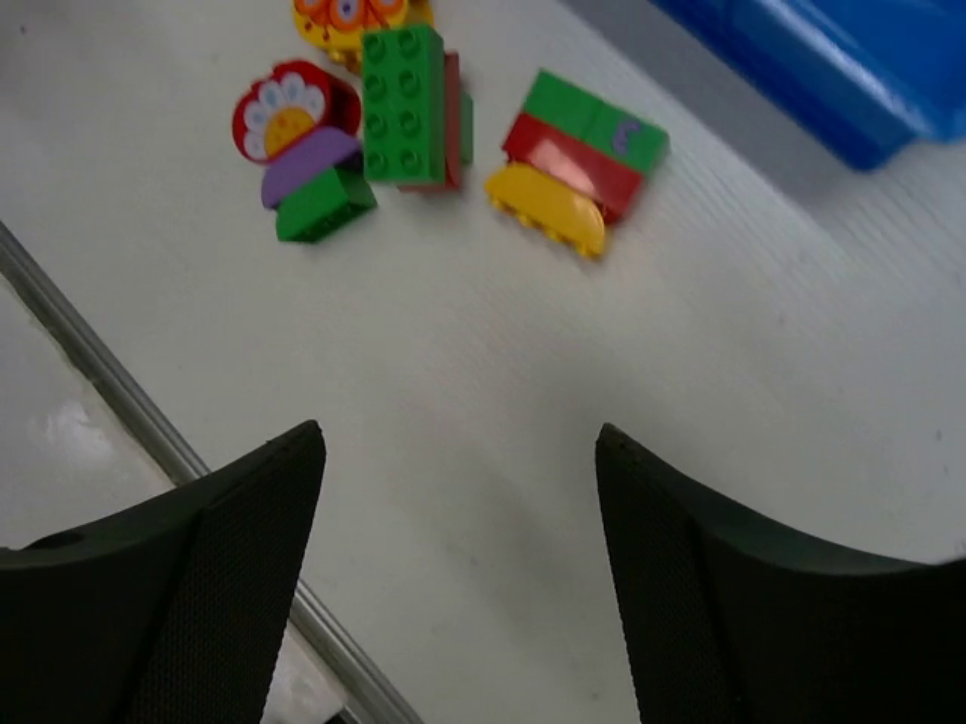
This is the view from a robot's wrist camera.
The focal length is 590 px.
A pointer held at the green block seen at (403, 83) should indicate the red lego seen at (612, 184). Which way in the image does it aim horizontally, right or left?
right
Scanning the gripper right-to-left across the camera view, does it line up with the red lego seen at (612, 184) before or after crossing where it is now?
before
